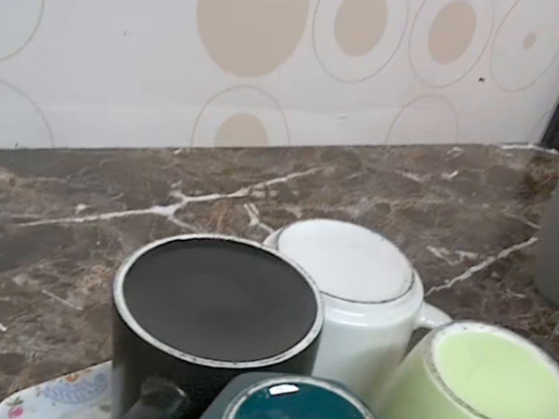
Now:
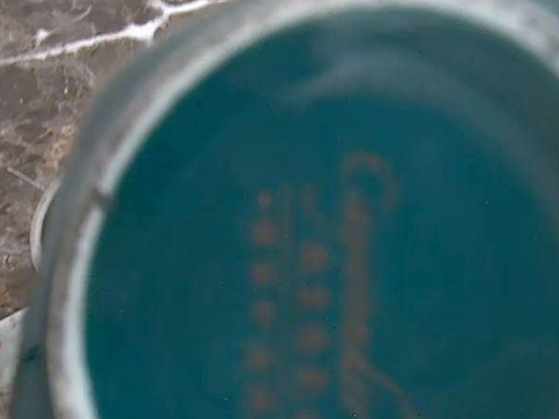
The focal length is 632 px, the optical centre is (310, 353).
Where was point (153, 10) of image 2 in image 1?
[174, 198]
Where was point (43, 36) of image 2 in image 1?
[82, 207]
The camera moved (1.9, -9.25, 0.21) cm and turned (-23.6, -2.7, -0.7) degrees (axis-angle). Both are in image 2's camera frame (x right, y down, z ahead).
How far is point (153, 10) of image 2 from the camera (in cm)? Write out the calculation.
In image 1: (174, 198)
Lens distortion: small, but non-square pixels can throw off triangulation
Depth by eye ≈ 39.6 cm
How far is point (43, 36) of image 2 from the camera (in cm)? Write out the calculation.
In image 1: (82, 207)
Lens distortion: small, but non-square pixels can throw off triangulation
Depth by eye ≈ 37.1 cm
